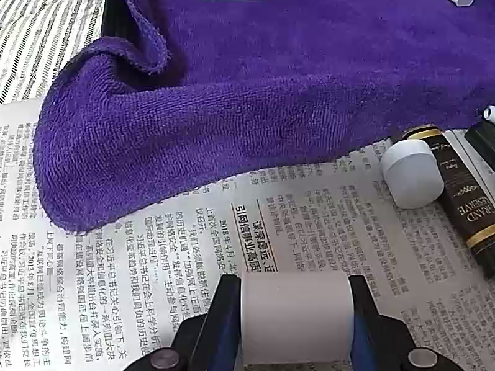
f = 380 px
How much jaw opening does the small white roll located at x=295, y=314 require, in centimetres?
3.0 cm.

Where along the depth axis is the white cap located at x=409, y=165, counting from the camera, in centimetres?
14.7 cm.

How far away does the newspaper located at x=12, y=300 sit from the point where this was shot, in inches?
4.1 in.

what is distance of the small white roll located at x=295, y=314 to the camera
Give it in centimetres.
9.7 cm.

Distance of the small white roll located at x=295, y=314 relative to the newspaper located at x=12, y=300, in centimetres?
10.2 cm.

